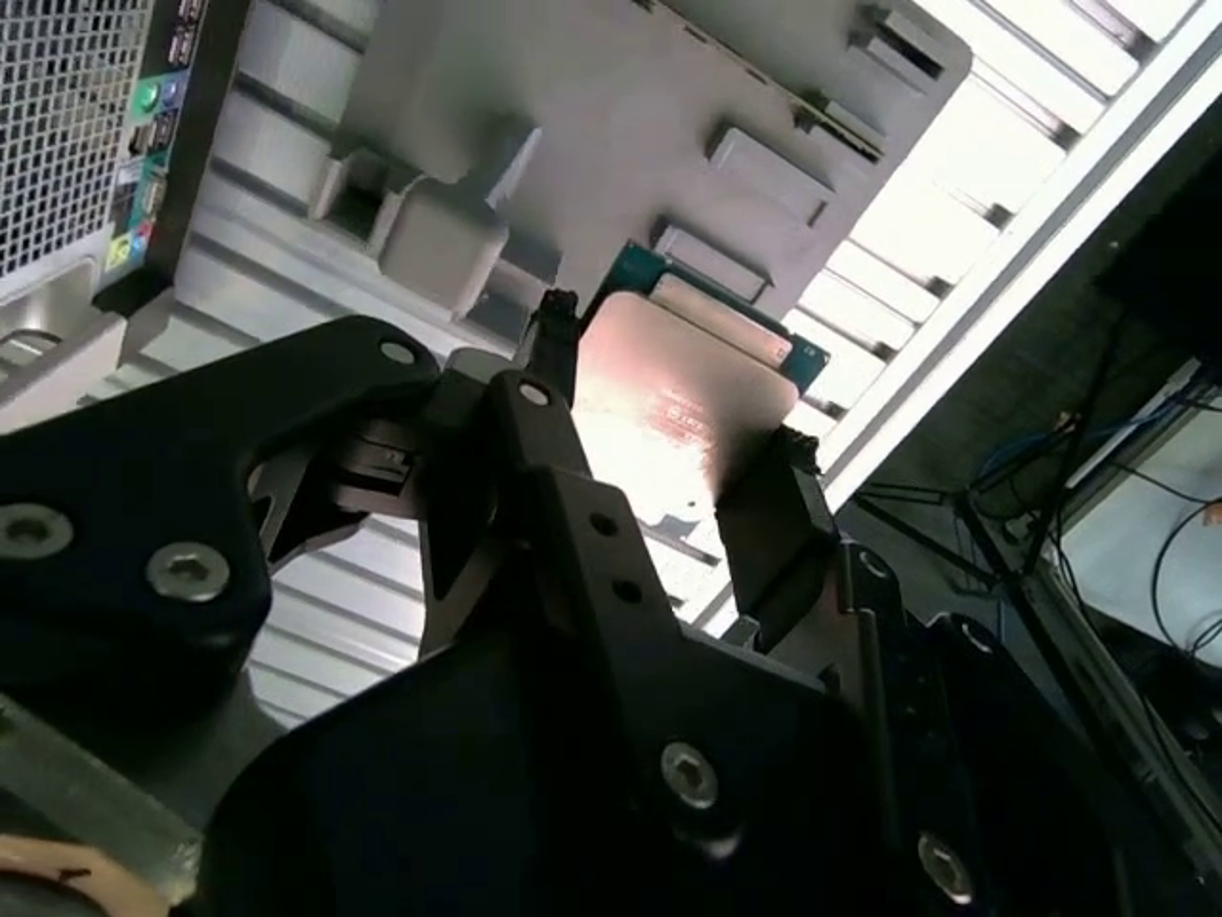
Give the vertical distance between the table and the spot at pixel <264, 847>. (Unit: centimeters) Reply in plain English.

It's 32.0 centimetres up.

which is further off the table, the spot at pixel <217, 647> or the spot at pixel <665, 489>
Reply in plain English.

The spot at pixel <217, 647> is higher.

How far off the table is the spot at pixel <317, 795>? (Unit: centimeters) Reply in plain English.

It's 31.6 centimetres up.

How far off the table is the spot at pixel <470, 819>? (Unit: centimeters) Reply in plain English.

Its height is 31.5 centimetres.

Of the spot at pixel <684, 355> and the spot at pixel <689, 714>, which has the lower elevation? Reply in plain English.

It's the spot at pixel <684, 355>.

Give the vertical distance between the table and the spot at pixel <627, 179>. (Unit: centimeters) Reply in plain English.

Its height is 0.0 centimetres.

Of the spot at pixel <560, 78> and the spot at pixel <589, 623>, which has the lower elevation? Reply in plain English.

It's the spot at pixel <560, 78>.

